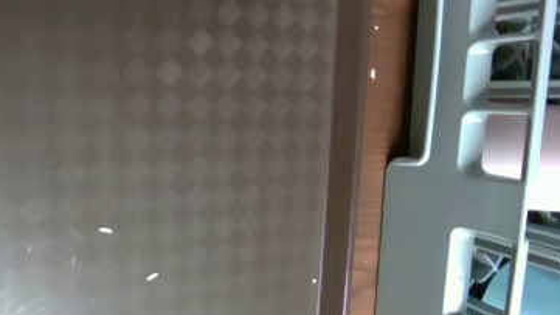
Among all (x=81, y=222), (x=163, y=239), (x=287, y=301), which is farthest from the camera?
(x=287, y=301)

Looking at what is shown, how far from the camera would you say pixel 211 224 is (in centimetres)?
29.5

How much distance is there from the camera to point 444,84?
322mm

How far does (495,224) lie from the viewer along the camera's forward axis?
11.74 inches

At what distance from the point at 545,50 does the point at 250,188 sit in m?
0.172

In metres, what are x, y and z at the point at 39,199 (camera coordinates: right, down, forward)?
(-0.122, 0.021, 0.243)

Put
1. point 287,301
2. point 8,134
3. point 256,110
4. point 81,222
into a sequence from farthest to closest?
point 287,301, point 256,110, point 81,222, point 8,134

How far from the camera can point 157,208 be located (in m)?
0.276

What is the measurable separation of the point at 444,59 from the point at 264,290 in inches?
7.11

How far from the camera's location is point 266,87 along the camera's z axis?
304 mm

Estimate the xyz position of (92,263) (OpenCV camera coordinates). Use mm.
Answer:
(-101, 57, 260)

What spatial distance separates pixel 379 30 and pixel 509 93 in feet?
0.298

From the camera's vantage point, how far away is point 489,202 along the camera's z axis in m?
0.300

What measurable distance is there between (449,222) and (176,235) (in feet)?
0.549

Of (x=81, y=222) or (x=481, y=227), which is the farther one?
(x=481, y=227)

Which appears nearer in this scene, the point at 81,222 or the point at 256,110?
the point at 81,222

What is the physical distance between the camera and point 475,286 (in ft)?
1.125

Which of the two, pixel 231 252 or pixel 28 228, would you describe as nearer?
pixel 28 228

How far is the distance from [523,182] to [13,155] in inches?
10.45

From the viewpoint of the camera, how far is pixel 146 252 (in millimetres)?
275

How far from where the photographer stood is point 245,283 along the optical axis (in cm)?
31.2

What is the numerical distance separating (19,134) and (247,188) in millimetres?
132

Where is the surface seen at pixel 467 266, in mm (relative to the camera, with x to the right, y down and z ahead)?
(115, 67, 322)
